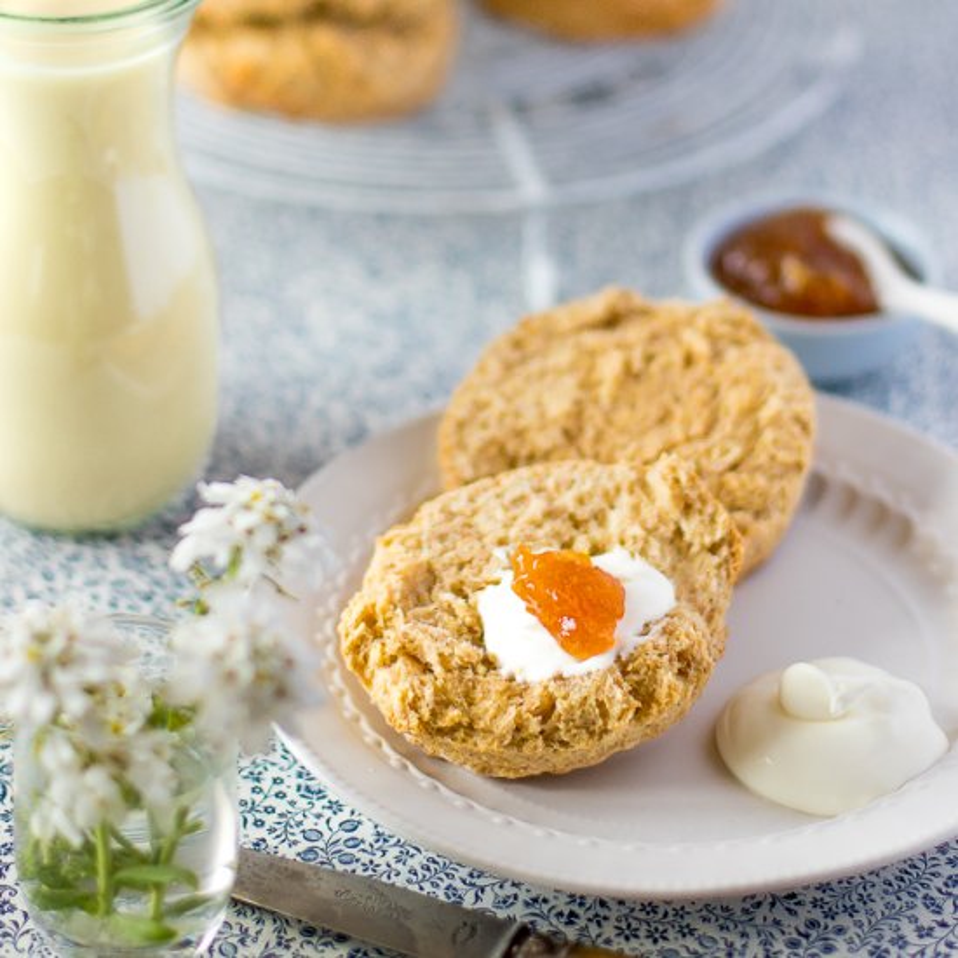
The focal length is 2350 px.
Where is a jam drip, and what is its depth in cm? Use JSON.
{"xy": [570, 598], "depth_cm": 40.5}
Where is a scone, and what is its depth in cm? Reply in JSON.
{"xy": [448, 634], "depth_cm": 40.9}
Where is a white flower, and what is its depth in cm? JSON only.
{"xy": [241, 667], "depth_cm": 33.7}
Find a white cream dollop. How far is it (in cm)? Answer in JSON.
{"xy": [828, 735], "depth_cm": 40.5}
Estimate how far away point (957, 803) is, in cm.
39.3
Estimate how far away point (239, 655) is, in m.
0.337
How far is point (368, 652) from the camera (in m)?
0.410
